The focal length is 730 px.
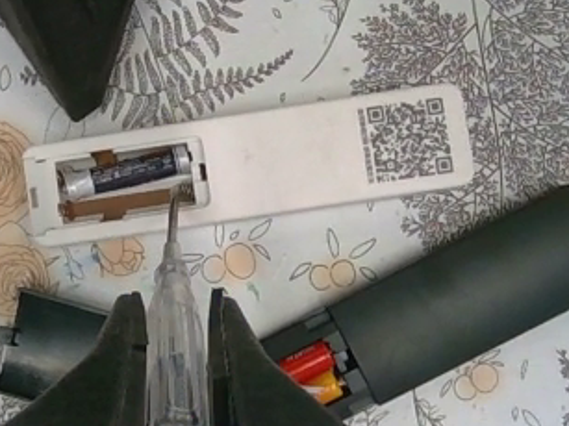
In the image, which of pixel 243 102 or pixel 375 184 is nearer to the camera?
pixel 375 184

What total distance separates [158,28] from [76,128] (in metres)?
0.047

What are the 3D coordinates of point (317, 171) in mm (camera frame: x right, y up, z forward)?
(10, 14, 243)

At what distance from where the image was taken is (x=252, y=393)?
0.307 feet

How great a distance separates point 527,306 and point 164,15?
0.532ft

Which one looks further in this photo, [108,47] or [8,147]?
[8,147]

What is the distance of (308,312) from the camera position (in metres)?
0.262

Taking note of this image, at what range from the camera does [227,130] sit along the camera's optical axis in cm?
24.2

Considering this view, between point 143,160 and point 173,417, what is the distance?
153 millimetres

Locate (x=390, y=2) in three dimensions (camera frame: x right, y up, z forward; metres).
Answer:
(0.037, 0.076, 0.270)

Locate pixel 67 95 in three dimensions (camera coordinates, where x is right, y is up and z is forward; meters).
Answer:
(-0.071, 0.039, 0.232)

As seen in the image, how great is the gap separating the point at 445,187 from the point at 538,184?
0.139 feet

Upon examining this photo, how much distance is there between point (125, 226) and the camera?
24.1 cm

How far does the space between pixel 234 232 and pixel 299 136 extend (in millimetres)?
44

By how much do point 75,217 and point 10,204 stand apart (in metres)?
0.033

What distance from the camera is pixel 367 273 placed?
0.264 meters

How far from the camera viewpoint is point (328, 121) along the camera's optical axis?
244 mm

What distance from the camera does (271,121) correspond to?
24.3 centimetres

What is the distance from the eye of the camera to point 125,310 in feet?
0.429

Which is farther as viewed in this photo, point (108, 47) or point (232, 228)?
point (232, 228)

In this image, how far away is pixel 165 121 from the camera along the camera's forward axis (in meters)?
0.263
